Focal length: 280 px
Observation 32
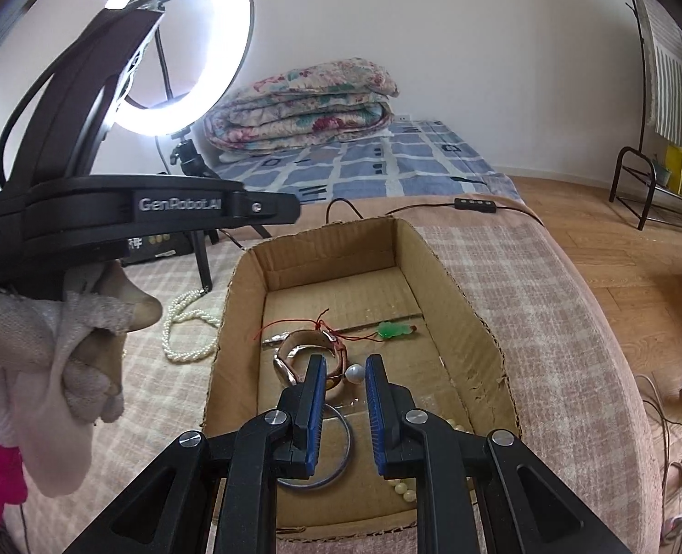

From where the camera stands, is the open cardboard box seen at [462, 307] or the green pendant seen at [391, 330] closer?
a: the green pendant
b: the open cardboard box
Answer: b
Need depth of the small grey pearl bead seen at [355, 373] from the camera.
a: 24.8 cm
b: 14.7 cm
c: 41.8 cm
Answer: b
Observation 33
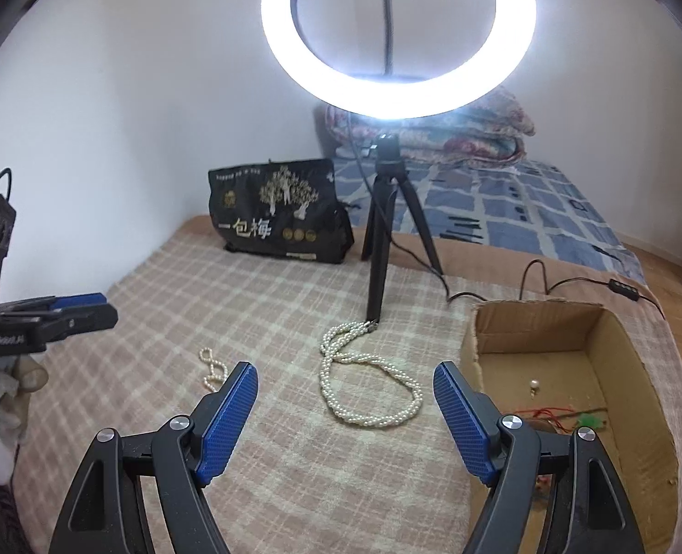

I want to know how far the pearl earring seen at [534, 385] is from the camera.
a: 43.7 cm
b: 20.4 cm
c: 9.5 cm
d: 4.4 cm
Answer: b
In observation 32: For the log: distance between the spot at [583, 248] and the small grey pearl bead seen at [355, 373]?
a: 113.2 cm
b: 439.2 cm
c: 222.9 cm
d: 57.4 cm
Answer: a
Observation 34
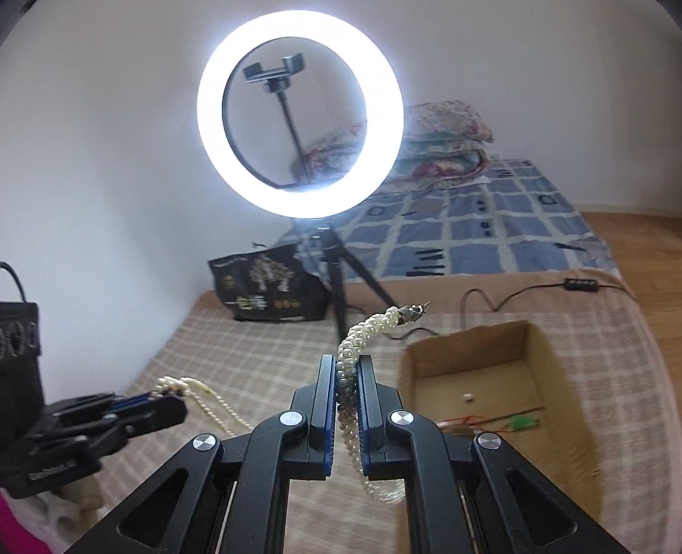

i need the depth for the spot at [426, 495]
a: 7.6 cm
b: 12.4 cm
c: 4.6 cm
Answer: c
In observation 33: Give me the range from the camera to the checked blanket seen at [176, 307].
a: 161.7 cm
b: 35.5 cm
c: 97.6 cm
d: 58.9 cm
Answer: b
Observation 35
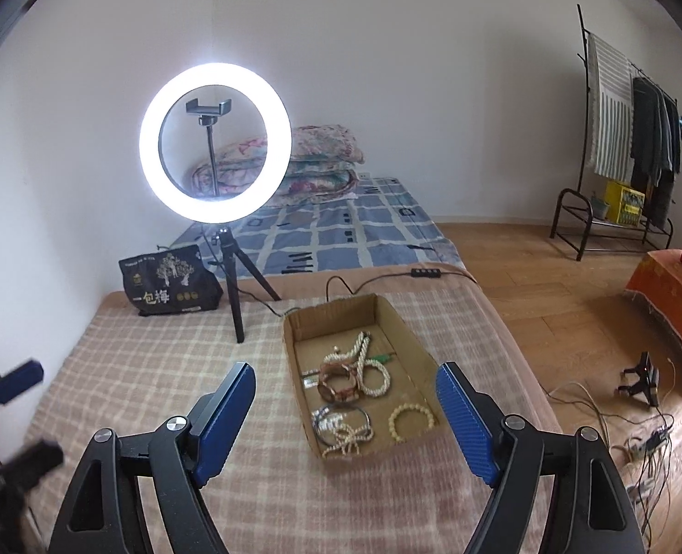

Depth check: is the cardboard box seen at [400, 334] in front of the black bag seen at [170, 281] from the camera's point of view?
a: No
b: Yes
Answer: b
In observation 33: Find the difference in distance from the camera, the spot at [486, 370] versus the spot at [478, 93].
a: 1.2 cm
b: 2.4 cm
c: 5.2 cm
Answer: c
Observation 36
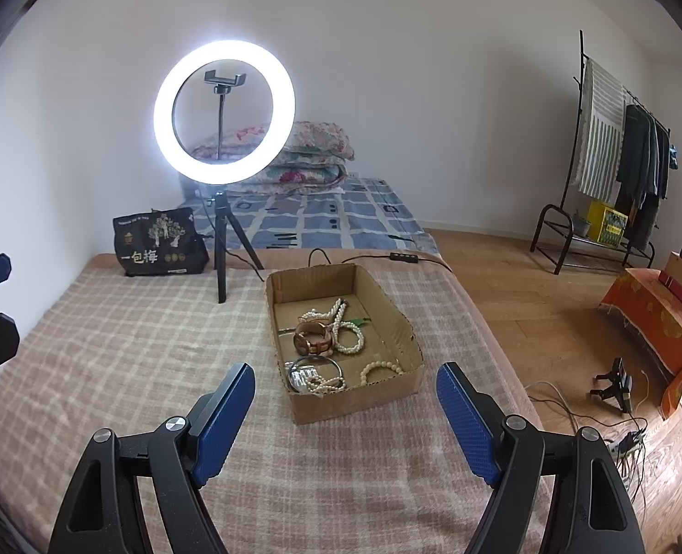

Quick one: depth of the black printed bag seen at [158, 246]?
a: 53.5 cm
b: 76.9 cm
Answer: a
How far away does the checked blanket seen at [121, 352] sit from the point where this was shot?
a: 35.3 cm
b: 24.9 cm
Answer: a
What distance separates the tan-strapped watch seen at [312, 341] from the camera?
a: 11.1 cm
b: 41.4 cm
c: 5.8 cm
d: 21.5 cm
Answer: b
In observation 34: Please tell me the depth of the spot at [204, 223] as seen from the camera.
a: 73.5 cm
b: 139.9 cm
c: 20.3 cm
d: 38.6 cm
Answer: a
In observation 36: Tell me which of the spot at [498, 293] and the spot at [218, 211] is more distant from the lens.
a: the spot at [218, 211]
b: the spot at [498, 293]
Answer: b
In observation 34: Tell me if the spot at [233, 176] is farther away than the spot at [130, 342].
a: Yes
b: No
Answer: b
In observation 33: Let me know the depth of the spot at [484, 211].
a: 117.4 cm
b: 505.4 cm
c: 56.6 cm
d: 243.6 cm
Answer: c
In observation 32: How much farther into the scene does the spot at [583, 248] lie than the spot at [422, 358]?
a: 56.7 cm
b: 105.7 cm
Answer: a
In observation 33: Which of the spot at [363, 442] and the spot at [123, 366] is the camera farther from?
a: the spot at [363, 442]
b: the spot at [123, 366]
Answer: b
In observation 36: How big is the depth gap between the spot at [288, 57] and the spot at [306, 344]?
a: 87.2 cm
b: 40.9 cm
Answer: a
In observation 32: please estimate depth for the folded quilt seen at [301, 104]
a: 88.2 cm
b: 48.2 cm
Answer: a
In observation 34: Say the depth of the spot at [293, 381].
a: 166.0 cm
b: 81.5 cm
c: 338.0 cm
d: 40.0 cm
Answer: d
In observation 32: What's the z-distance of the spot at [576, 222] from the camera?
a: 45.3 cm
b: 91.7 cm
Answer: b
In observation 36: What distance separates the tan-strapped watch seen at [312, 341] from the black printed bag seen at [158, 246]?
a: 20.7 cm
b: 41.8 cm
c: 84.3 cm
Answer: b
